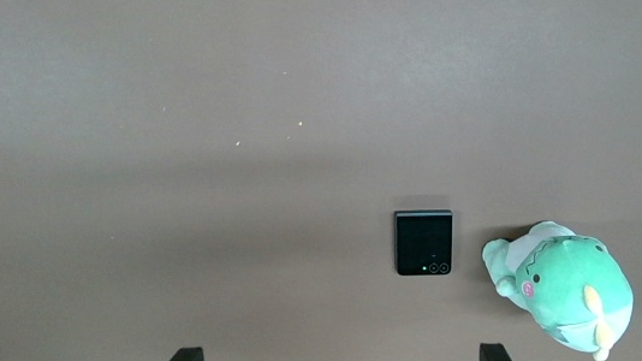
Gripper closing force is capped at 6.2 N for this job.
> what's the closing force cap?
The closing force is capped at 6.2 N.
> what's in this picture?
A wrist-camera view of a mostly bare grey-brown surface with a small dark flip phone, a green stuffed toy at the right, and two dark gripper tips at the bottom edge.
> Sideways distance, fingertips to the phone at (423, 242) (inches)?
3.1 right
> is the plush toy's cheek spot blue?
No, it's pink.
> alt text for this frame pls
A folded flip phone and a mint-green plush toy on a plain grey-brown surface.
